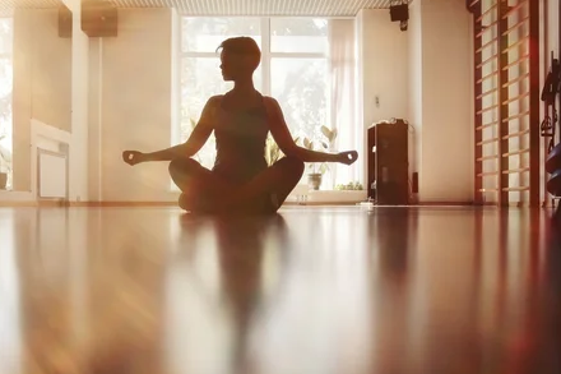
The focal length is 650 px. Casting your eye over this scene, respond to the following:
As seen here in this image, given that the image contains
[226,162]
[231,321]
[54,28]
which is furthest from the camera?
[54,28]

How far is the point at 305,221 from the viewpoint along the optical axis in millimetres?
2193

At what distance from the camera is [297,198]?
1014cm

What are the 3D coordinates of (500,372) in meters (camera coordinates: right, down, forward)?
(0.07, 0.06, 0.21)

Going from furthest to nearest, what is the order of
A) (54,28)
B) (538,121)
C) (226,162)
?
(54,28), (538,121), (226,162)

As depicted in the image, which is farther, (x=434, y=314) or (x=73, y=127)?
(x=73, y=127)

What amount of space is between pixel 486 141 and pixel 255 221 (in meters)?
7.18

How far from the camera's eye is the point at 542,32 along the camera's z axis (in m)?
7.03

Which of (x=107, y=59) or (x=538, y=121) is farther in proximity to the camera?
(x=107, y=59)

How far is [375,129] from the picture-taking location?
982 centimetres

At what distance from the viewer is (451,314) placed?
1.05ft

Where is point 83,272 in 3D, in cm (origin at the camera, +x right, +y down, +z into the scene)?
(-18, 8, 57)

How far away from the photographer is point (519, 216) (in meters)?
2.80

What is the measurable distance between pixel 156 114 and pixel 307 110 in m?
2.49

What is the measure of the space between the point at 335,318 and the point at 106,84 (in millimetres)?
10296

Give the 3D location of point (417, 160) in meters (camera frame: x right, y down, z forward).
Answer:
(2.03, -0.39, 9.81)

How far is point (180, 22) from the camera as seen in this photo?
34.9 feet

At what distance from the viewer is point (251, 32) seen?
427 inches

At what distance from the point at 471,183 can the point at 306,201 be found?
241 cm

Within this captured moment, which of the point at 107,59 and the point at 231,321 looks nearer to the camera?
the point at 231,321

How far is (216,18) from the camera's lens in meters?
10.8

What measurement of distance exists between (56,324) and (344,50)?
10.7 m

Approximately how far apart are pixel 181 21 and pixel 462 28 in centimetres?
436
